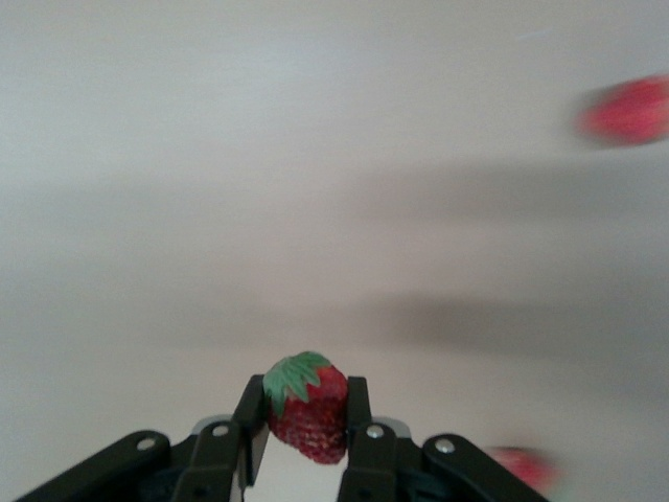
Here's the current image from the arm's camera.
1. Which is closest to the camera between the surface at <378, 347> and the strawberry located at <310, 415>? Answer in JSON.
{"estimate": "strawberry located at <310, 415>"}
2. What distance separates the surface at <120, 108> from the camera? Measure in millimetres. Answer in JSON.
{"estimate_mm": 248}
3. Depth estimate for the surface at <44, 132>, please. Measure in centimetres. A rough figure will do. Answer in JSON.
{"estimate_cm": 26}
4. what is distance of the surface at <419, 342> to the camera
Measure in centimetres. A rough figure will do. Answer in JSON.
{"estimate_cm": 26}
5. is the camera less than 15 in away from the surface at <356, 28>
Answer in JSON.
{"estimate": true}
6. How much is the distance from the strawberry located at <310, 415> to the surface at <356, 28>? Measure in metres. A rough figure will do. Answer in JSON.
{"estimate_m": 0.19}
